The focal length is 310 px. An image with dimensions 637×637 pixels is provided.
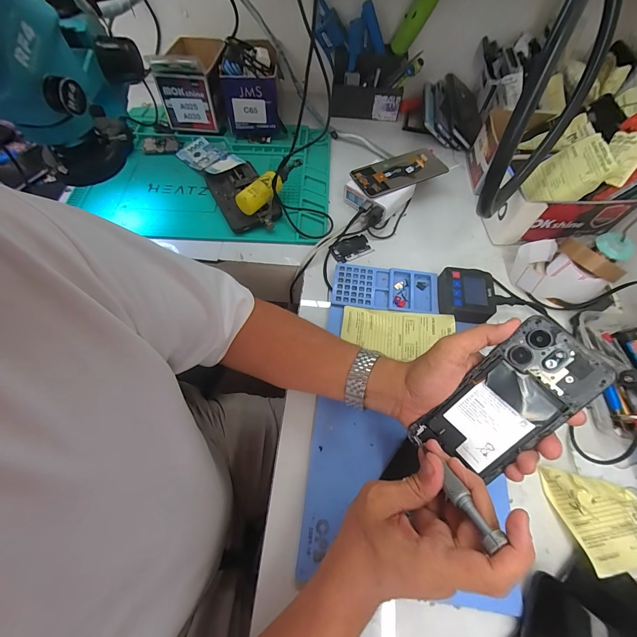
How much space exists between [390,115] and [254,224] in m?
0.397

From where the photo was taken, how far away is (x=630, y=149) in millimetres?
394

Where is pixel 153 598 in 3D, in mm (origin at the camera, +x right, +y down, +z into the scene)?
(-145, 247, 278)

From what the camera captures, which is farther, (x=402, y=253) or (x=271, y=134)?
(x=271, y=134)

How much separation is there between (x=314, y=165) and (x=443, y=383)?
18.59 inches

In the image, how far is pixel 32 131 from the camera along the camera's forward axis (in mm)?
361

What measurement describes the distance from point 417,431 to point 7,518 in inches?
11.57

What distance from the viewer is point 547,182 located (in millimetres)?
455

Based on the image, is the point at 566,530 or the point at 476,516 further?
the point at 566,530

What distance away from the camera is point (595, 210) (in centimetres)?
45.2

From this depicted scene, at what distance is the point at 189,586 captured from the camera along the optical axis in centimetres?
32.9

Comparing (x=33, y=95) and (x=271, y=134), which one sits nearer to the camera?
(x=33, y=95)

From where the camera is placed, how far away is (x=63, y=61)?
0.353 meters

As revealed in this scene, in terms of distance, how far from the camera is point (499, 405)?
28.1cm

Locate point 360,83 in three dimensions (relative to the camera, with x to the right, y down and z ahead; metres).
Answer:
(0.082, -0.453, 0.607)

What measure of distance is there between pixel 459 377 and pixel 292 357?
0.589ft

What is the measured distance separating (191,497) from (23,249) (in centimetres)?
28.7

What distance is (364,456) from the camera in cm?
36.2

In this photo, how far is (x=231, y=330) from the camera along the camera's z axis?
0.356 metres

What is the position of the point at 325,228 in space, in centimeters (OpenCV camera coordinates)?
(1.1, -15.1, 52.8)

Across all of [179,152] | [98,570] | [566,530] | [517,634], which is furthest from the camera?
[179,152]

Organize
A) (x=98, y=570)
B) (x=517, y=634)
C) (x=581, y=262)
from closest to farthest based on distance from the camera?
(x=98, y=570) → (x=517, y=634) → (x=581, y=262)

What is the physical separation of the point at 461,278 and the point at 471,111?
16.75 inches
